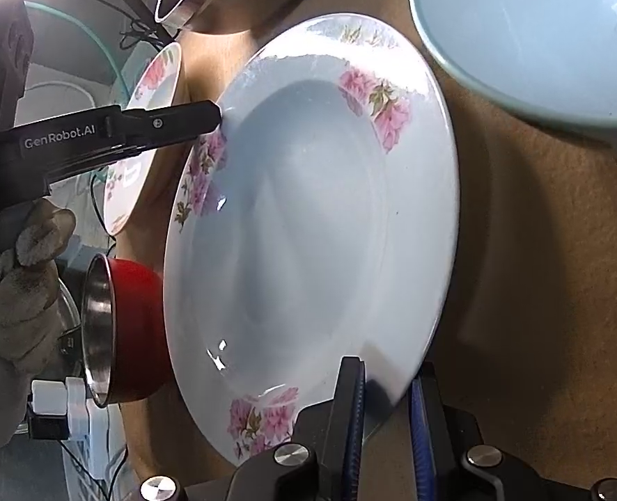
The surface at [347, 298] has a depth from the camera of 15.7 cm.
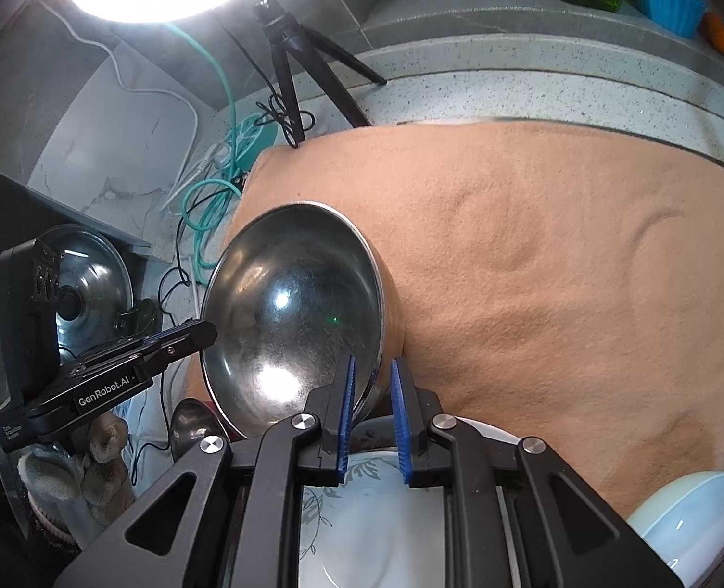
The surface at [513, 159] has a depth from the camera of 18.7 cm.
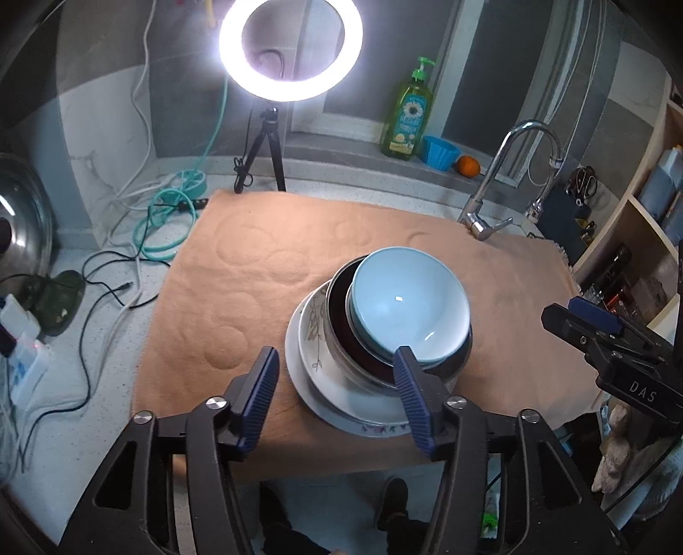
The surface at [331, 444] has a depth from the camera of 23.3 cm.
